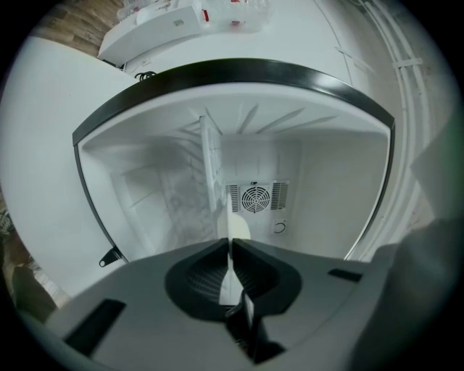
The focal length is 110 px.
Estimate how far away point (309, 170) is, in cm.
23.9
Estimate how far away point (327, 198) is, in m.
0.187
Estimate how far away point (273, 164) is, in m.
0.275
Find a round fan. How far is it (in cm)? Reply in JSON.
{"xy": [255, 198], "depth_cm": 29.8}
